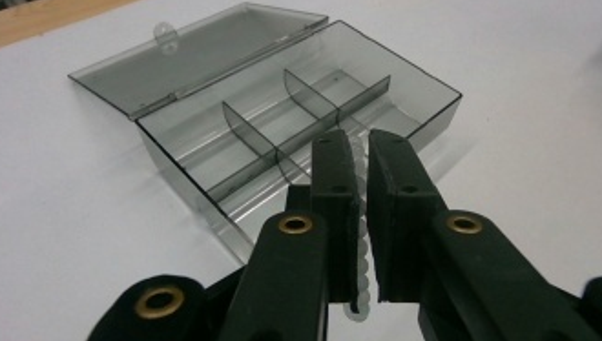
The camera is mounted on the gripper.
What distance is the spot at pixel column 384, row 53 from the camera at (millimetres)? About 306 mm.
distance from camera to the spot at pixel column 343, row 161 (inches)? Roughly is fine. About 4 in.
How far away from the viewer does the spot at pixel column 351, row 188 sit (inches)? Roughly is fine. About 3 in.
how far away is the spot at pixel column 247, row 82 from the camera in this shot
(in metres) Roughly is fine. About 0.30 m.
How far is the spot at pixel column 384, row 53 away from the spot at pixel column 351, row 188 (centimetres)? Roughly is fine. About 24 cm.
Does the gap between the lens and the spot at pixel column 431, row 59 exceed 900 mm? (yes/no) No.
